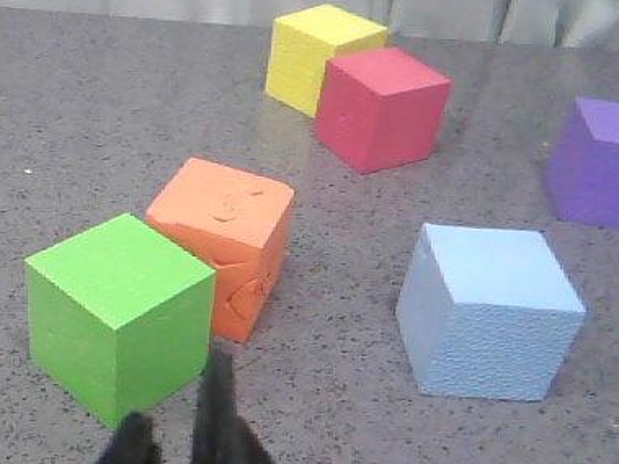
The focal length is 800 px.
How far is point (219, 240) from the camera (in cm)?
37.3
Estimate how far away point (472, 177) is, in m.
0.558
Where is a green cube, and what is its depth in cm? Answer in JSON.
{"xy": [121, 301], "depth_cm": 33.0}
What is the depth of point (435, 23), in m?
0.747
